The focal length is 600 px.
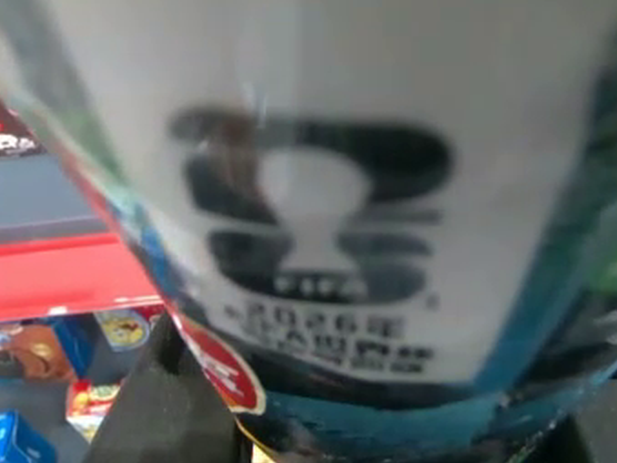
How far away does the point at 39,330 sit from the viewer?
0.605 m

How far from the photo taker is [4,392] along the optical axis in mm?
669

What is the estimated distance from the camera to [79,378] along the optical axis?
659mm

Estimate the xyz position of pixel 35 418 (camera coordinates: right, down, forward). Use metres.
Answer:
(-0.292, 0.200, 0.653)

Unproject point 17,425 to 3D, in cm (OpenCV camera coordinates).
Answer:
(-27.1, 18.1, 56.8)

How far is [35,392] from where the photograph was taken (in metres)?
0.668

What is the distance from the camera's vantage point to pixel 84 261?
299 mm

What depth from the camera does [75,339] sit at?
0.631 m

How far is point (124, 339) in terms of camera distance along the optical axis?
2.190 ft

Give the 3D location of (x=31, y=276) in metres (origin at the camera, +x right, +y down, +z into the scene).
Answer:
(-0.136, 0.022, 0.300)

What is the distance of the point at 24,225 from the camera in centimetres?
29.7

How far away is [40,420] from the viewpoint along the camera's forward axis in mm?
652
